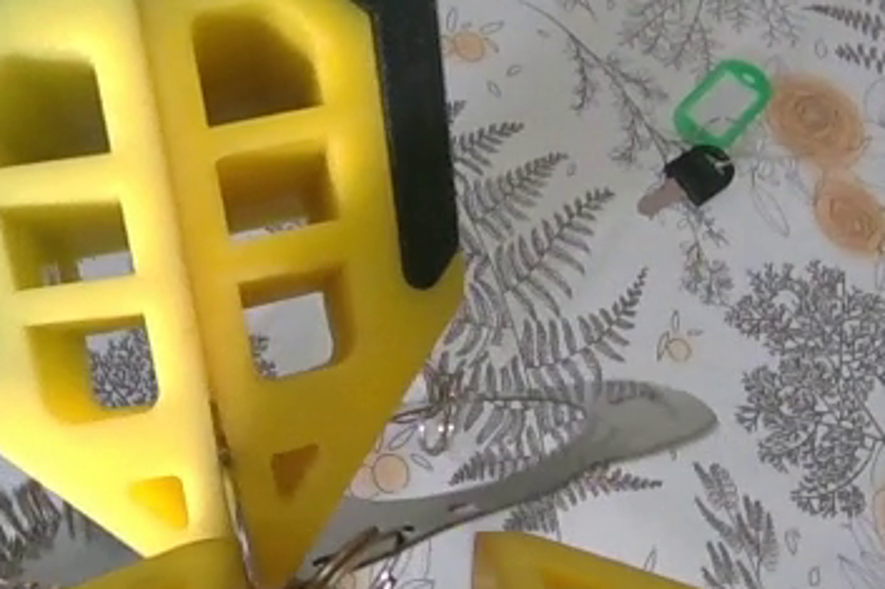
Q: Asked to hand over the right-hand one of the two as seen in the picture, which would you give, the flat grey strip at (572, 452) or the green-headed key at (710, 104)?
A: the green-headed key
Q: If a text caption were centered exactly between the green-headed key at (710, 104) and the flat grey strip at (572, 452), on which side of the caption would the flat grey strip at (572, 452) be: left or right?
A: left
